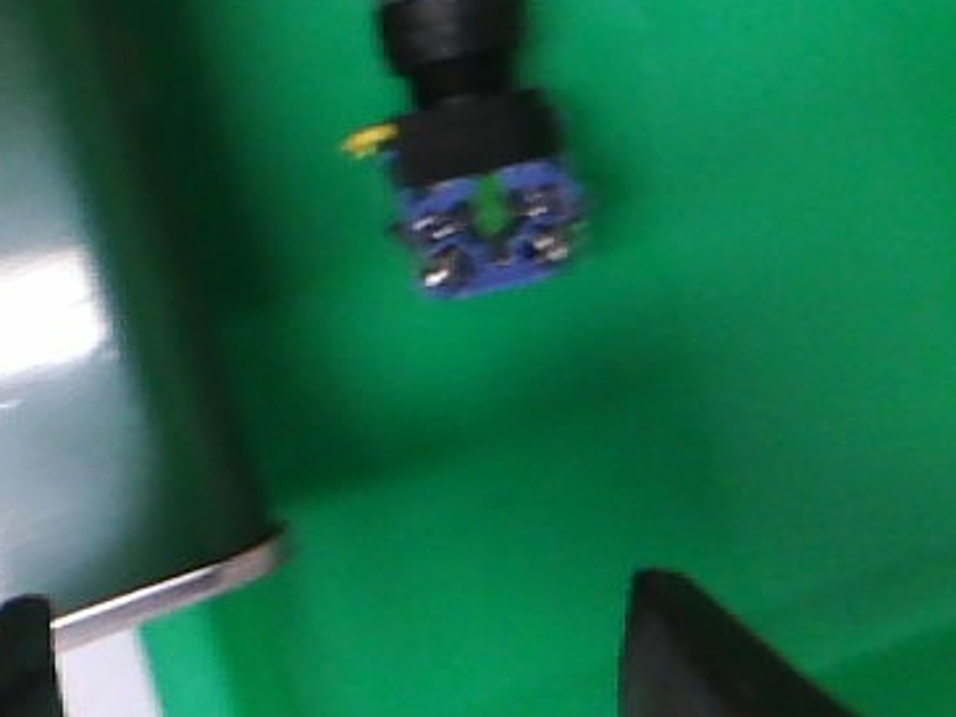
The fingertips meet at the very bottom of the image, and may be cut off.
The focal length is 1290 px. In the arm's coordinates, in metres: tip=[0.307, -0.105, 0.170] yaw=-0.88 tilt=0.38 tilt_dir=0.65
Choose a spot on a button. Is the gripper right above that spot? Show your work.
Button: at (466, 108)
Where the gripper would land: (348, 501)
Gap right in the picture ≈ 0.025 m
Gap up in the picture ≈ 0.077 m
Picture right, in the arm's axes = (cos(yaw), sin(yaw)) = (cos(-0.88), sin(-0.88)) = (0.637, -0.771)
Picture up, in the arm's axes = (-sin(yaw), cos(yaw)) = (0.771, 0.637)
Move = gap right · picture right + gap up · picture up = 0.025 · (0.637, -0.771) + 0.077 · (0.771, 0.637) = (0.075, 0.030) m
Goal = tip + move = (0.307, -0.105) + (0.075, 0.030) = (0.382, -0.075) m
Distance to move = √(0.075² + 0.030²) = 0.081 m
Lined up (within 0.02 m)? 0.081 ≥ 0.02, so no
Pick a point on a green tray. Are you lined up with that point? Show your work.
Green tray: at (762, 602)
Where the gripper would land: (348, 501)
Gap right in the picture ≈ 0.089 m
Gap up in the picture ≈ -0.024 m
Picture right, in the arm's axes = (cos(yaw), sin(yaw)) = (cos(-0.88), sin(-0.88)) = (0.637, -0.771)
Picture up, in the arm's axes = (-sin(yaw), cos(yaw)) = (0.771, 0.637)
Move = gap right · picture right + gap up · picture up = 0.089 · (0.637, -0.771) + (-0.024) · (0.771, 0.637) = (0.038, -0.084) m
Goal = tip + move = (0.307, -0.105) + (0.038, -0.084) = (0.345, -0.189) m
Distance to move = √(0.038² + (-0.084)²) = 0.092 m
Lined up (within 0.02 m)? 0.092 ≥ 0.02, so no
